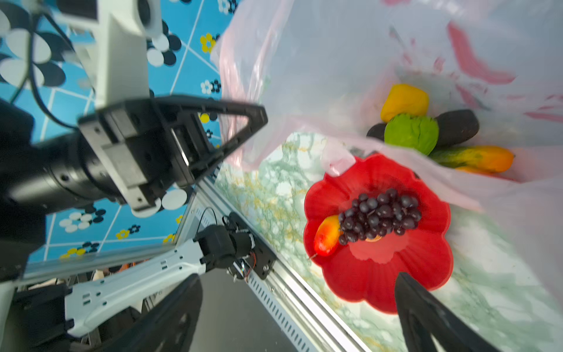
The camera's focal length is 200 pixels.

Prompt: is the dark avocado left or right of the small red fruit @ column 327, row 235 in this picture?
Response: right

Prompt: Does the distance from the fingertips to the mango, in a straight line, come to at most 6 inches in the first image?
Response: no

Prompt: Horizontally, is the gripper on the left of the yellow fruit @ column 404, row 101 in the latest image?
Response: yes

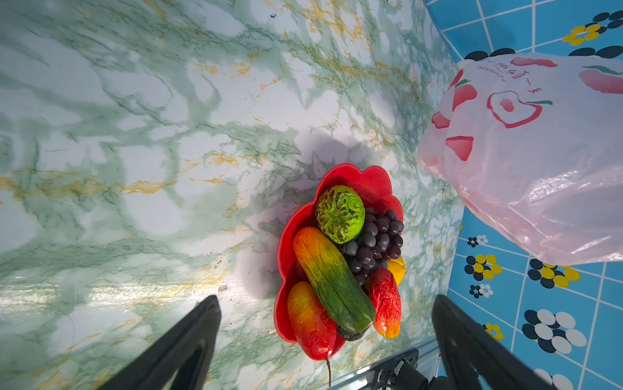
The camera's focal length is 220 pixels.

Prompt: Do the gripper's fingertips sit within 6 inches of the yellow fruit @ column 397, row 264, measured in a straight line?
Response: no

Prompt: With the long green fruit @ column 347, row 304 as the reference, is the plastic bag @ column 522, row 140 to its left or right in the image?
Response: right

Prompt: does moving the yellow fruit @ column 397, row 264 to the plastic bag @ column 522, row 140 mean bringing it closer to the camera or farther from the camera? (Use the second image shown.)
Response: closer

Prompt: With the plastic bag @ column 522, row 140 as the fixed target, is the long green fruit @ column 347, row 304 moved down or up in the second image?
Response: up

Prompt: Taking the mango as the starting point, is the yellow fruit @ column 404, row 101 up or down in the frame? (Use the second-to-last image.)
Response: up

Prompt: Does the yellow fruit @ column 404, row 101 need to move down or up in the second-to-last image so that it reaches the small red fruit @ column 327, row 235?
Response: down

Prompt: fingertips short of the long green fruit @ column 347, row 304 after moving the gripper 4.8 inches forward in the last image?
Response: no

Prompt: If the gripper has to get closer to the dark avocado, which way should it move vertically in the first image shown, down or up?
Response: up

